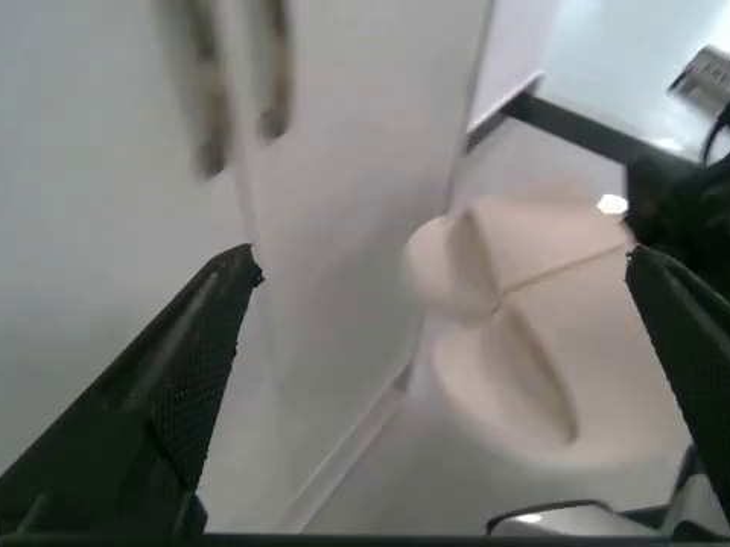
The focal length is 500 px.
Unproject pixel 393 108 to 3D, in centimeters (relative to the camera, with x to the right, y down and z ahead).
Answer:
(2.3, -12.9, 39.0)

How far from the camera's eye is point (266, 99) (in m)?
0.277

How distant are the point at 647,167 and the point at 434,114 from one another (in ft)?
0.720

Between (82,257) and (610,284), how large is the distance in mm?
265

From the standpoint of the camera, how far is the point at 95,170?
0.701 ft

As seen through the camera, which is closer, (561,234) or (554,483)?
(561,234)

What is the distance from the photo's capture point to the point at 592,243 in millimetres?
280

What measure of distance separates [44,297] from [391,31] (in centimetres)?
26.2

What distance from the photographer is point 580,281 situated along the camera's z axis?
10.63 inches

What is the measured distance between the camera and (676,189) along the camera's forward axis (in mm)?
262

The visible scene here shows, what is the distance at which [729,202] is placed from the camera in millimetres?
242

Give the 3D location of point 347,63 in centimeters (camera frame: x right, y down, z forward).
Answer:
(-1.0, -13.4, 31.8)

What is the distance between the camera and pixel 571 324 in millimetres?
261

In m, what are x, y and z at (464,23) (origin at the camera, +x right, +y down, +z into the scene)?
(0.085, -0.212, 0.416)

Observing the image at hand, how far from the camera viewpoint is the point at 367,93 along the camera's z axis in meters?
0.351

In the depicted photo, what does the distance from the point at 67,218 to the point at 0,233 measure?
0.080 ft

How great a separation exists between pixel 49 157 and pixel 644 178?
29.5 centimetres

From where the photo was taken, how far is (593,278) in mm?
269

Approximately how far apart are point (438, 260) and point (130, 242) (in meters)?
0.171
